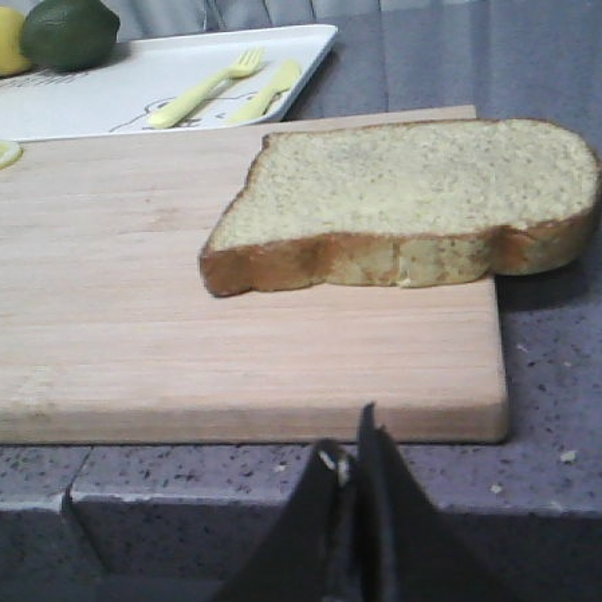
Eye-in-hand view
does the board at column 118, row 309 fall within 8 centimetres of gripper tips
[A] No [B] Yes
A
